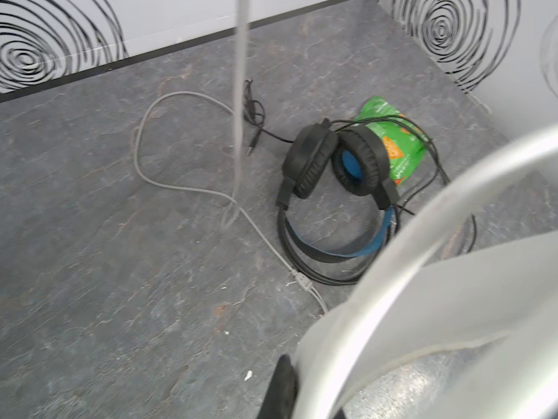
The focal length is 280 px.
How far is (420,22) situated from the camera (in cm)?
66.4

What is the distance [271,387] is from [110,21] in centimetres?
61.7

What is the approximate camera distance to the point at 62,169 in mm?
438

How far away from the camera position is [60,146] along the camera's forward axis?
453mm

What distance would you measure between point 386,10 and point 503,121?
407mm

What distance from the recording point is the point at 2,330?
1.167 ft

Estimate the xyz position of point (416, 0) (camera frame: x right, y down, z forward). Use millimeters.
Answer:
(336, -474, 650)

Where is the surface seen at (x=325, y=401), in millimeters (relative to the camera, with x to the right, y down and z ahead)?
(12, 45, 71)

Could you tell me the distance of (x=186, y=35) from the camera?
580mm

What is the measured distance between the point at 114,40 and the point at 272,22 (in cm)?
30.7

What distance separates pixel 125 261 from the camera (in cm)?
39.5

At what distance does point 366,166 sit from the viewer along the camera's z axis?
380 mm

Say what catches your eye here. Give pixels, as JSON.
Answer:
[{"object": "white cable", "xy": [240, 79]}, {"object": "green snack packet", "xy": [393, 141]}]

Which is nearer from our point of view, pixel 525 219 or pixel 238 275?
pixel 238 275

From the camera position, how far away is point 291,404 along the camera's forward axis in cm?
7.3

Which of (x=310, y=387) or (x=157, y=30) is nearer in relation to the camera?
(x=310, y=387)

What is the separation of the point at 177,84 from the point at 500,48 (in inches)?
25.35

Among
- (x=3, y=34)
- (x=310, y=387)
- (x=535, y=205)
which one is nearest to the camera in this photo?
(x=310, y=387)
